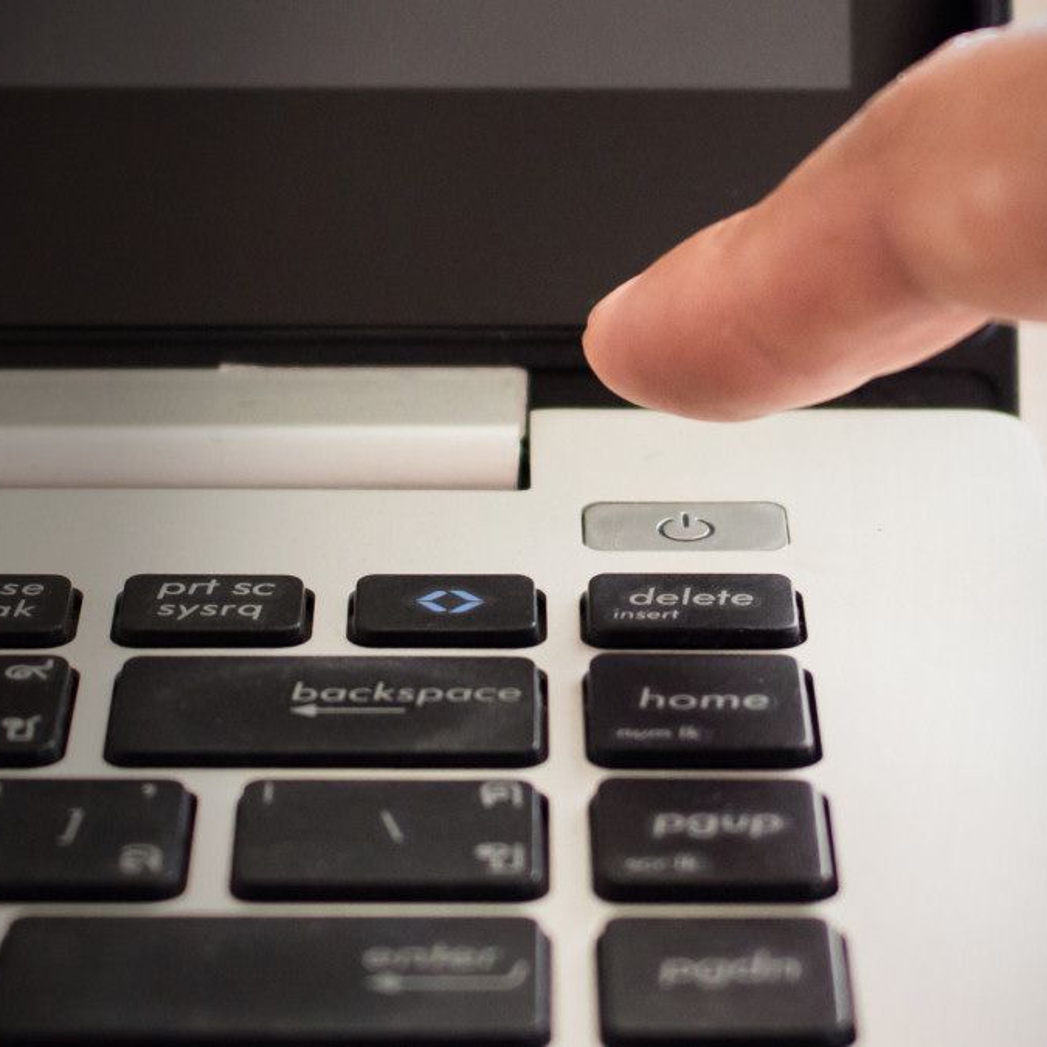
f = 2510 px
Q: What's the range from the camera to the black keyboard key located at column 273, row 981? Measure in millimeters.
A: 155 mm
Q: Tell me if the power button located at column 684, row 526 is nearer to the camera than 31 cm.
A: yes
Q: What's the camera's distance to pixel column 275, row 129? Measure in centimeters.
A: 19.7 cm
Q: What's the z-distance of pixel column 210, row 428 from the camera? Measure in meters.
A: 0.194 m
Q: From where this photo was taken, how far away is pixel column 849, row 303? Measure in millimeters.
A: 172 mm
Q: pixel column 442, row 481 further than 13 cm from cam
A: yes
